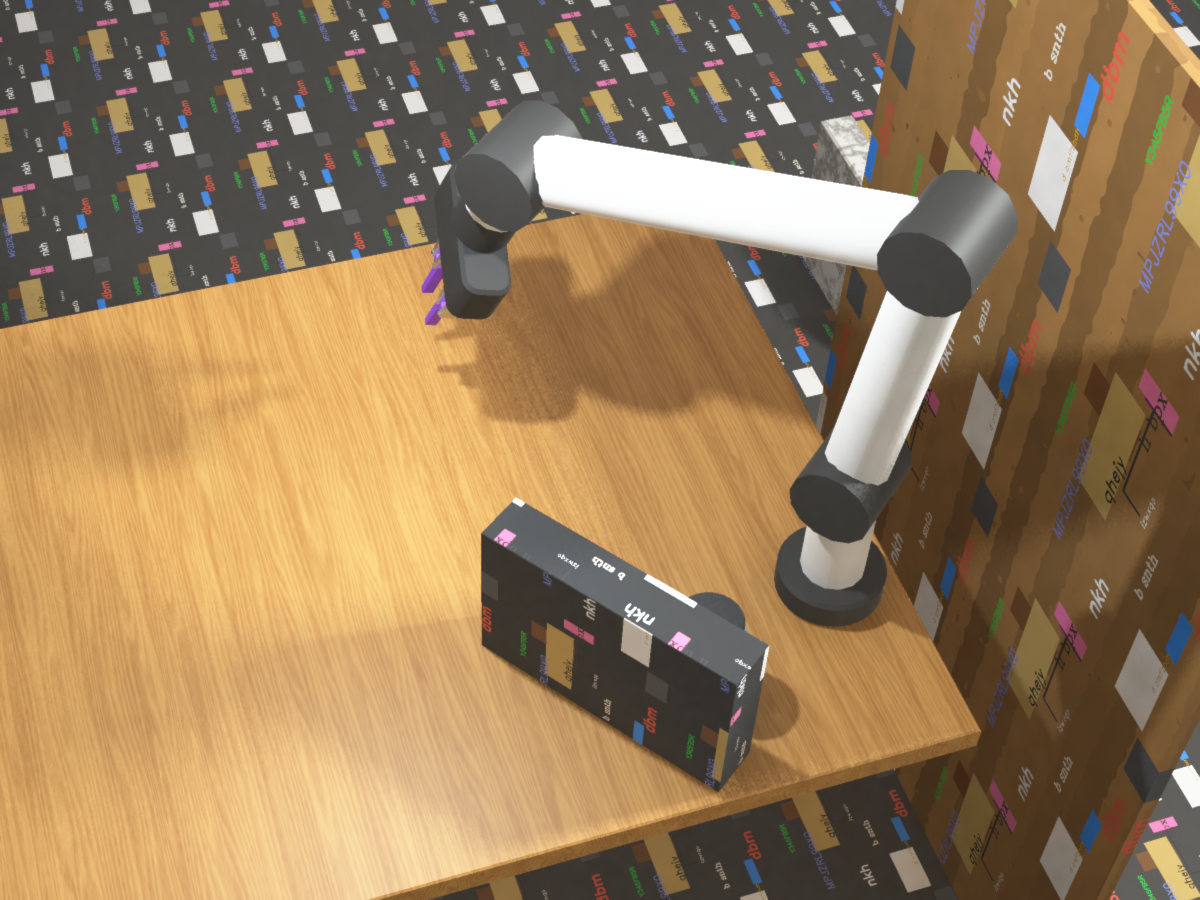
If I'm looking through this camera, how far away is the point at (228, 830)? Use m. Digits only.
1.78
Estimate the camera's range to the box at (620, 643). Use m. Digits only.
1.76
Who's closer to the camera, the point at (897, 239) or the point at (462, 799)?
point at (897, 239)
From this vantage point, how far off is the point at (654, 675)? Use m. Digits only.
1.76
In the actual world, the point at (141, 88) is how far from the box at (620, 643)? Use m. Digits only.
2.38
